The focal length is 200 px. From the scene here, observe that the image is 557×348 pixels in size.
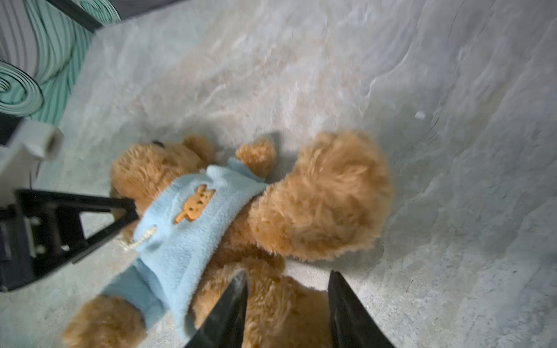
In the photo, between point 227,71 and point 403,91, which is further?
point 227,71

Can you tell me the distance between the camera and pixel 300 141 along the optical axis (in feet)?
0.778

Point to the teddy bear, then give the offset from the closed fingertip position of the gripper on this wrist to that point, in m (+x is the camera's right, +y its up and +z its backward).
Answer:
[319,196], offset (0.022, 0.035, -0.032)

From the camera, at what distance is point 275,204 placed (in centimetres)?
14.1

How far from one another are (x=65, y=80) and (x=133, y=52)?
28.6 cm

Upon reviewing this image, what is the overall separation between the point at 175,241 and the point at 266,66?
24.2 cm

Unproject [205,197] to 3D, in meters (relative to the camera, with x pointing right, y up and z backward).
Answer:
(-0.072, -0.022, -0.174)

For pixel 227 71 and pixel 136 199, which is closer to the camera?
pixel 136 199

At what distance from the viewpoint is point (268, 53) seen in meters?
0.291

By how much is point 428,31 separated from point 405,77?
2.15 inches

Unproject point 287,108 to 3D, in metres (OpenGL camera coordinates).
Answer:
(0.002, 0.076, -0.255)

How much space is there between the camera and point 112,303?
0.531 feet

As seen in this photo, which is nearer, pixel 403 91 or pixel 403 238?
pixel 403 238

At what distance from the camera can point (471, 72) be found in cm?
18.7

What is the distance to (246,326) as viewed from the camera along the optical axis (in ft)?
0.335

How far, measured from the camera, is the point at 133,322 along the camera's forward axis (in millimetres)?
162

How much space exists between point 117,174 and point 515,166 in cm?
39.0

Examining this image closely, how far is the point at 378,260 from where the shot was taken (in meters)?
0.180
